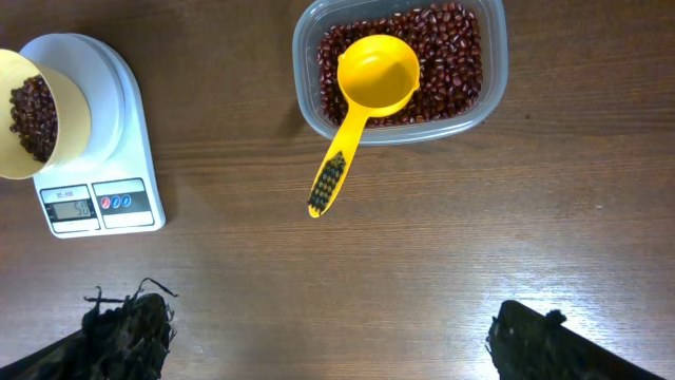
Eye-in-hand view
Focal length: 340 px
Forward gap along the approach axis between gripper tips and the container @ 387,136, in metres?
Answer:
0.193 m
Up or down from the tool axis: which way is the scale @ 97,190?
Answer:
Down
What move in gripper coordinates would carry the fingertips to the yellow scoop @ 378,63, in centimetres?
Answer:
Right: 3.4 cm, up: 4.8 cm, forward: 22.6 cm
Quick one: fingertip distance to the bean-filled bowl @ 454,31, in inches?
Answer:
10.3 in
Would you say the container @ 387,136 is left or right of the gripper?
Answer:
Right
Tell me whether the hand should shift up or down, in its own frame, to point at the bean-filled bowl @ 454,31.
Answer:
Up
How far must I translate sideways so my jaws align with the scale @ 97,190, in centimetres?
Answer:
Left: 27.2 cm
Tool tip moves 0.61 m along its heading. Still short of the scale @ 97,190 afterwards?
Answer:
No
